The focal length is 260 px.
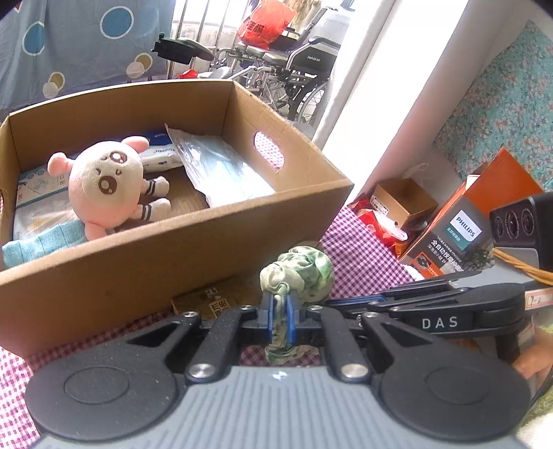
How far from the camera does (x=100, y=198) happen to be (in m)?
0.21

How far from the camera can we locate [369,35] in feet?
2.52

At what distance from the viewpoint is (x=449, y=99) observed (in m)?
0.92

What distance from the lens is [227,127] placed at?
427 mm

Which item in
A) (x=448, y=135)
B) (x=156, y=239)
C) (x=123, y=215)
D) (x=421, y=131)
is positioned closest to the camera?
(x=156, y=239)

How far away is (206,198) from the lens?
318 millimetres

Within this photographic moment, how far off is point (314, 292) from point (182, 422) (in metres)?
0.12

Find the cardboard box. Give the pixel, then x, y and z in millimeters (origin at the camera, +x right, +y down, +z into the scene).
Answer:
[179, 261], at (-74, 19, 183)

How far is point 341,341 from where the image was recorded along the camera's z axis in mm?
73

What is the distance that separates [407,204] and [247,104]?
1002mm

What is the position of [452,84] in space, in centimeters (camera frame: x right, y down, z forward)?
(78.3, -68.6, 81.4)

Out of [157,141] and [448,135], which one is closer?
[157,141]

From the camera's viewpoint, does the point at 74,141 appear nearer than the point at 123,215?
No

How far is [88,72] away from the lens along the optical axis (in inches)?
39.96

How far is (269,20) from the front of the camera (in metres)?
1.04

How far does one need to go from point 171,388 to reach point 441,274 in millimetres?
955

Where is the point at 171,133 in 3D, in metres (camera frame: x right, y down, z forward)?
(-0.164, -0.157, 0.348)

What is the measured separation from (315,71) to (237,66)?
56.1 cm
